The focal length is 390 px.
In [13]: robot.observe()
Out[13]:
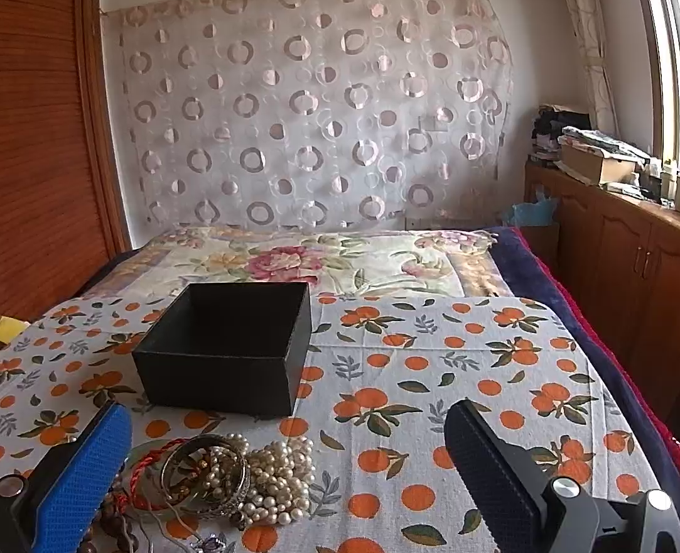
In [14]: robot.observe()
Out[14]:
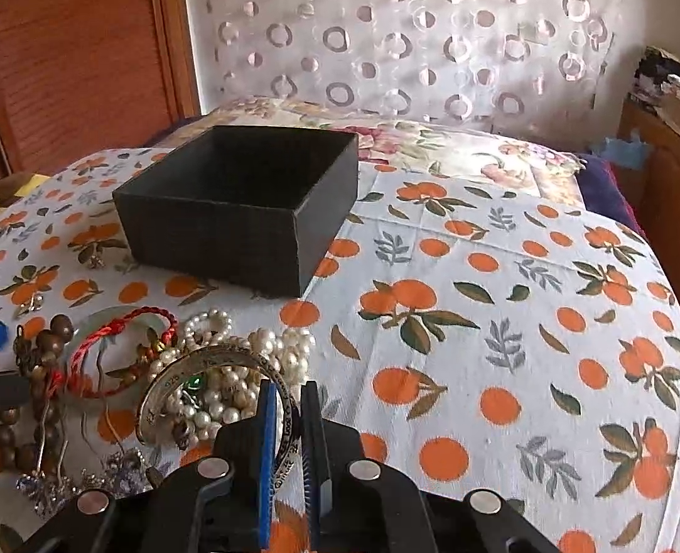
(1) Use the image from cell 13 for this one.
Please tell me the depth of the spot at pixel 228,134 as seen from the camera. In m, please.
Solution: Approximately 2.1 m.
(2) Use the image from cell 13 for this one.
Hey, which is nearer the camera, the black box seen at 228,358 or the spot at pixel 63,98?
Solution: The black box seen at 228,358.
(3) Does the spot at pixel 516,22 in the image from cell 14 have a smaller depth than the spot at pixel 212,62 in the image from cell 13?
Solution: Yes.
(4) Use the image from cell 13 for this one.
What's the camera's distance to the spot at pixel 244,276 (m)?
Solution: Approximately 1.2 m.
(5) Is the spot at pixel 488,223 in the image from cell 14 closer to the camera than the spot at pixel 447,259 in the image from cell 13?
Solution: Yes.
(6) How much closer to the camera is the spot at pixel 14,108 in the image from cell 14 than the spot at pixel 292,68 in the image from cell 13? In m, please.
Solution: 1.3 m.
